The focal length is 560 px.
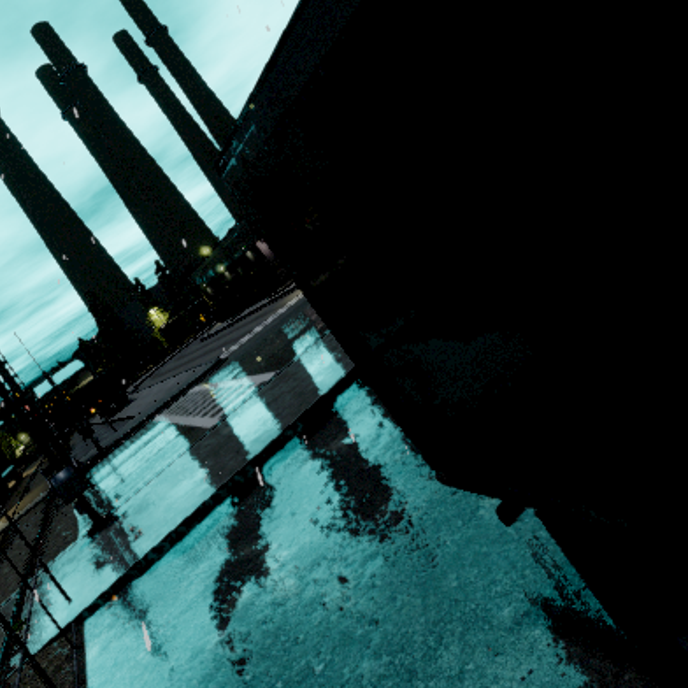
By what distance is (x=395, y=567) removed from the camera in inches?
239

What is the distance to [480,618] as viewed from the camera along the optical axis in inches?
192

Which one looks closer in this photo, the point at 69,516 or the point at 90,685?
the point at 90,685

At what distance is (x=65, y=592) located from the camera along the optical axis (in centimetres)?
988

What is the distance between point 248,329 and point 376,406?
3205cm

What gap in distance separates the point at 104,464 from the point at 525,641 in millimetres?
24913

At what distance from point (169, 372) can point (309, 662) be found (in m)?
54.2

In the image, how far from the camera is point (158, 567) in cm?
972

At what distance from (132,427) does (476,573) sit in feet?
88.6

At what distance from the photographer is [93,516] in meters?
13.5

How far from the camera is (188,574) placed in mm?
8633

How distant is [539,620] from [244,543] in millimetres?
5133

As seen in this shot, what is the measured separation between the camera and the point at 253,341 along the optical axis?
31561mm

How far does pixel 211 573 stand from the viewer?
26.7 ft

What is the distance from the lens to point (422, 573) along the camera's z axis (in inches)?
227

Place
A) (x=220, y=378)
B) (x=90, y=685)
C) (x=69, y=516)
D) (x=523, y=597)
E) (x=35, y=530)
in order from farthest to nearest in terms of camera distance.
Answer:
(x=220, y=378) > (x=35, y=530) > (x=69, y=516) > (x=90, y=685) > (x=523, y=597)

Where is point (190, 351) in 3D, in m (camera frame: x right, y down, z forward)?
(-19.14, 1.30, 67.52)

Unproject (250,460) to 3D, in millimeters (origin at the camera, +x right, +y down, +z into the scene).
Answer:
(-1825, 2199, 10664)

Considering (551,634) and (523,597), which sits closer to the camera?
(551,634)

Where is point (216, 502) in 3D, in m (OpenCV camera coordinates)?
(-2.36, 2.88, 10.31)

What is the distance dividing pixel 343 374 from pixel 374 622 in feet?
21.6

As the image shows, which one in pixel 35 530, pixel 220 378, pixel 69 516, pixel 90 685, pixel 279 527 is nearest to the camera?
pixel 90 685

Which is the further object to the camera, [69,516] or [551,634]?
[69,516]
